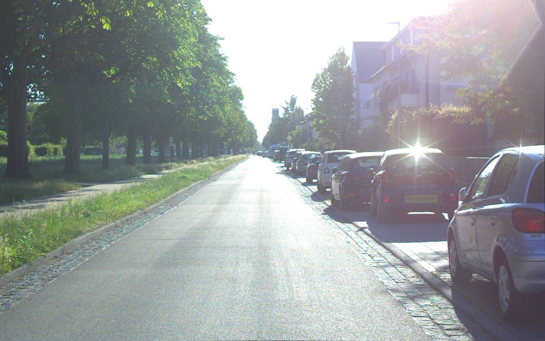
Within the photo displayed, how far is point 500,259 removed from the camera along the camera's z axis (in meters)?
8.68

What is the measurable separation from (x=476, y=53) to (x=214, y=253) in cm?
1202

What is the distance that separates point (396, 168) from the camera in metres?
19.3

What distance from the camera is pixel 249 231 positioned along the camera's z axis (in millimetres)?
17302

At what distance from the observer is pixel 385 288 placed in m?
10.6

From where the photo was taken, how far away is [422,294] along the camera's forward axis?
404 inches

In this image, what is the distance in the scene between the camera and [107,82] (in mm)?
44939

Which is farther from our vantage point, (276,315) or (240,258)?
(240,258)

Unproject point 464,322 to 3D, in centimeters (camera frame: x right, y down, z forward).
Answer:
(172, 137, 864)

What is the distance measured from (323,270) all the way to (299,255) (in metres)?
1.62

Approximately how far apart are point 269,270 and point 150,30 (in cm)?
3369

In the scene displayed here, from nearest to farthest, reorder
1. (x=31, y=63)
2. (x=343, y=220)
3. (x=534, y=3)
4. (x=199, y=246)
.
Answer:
(x=199, y=246), (x=343, y=220), (x=534, y=3), (x=31, y=63)

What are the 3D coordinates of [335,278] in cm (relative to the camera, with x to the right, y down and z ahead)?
(75, 127, 1125)

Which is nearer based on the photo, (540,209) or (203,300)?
(540,209)

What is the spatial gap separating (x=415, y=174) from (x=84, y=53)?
90.8 ft

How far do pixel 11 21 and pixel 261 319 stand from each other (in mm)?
27332

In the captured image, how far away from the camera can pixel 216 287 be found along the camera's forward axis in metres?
10.4

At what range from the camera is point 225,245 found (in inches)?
575

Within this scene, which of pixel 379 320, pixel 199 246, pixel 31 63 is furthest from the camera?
pixel 31 63

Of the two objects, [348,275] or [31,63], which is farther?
[31,63]

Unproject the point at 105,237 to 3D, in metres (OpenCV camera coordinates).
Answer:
(-2.84, 1.20, 16.73)

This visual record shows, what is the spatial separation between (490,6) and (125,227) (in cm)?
973

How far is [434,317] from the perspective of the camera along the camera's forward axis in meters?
8.87
